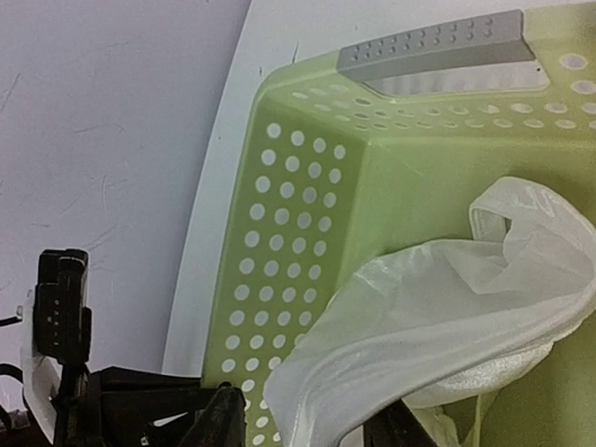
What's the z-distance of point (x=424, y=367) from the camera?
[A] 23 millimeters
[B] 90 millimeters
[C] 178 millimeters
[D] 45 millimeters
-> [B]
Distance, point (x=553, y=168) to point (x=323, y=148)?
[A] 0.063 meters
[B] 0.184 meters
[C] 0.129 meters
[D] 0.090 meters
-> [C]
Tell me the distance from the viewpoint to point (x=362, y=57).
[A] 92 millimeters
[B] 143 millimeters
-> [B]
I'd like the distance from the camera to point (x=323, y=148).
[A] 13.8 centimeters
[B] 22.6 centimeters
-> [B]
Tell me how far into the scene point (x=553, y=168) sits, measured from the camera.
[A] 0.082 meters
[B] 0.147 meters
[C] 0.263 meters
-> [B]
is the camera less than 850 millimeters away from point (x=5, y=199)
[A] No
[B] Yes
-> [B]
